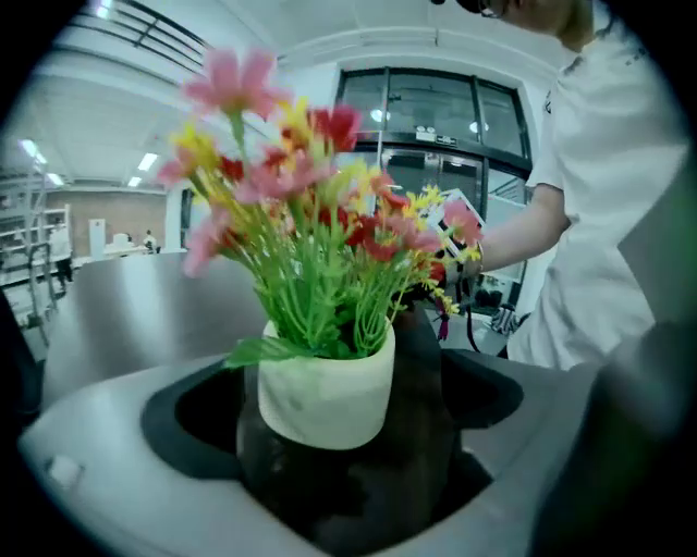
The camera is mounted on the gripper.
Please tell me the depth of point <412, 152> as seen from the camera. (in m)

approximately 2.15 m

Guess how far point <460, 163> is from the lens. (in m)

approximately 1.94 m

From the camera, how far is point <405, 151>? (in m)

approximately 2.18 m

Please tell me the depth of point <420, 160> as seen from the camera. (in m)

approximately 2.14 m

what depth is point <389, 143> at
(in m)

approximately 2.19 m

What's the z-distance of point <451, 187> from the camera? (in m)

approximately 2.09 m

Please report the distance between the lens and point <447, 183>. (in m)

approximately 2.10 m

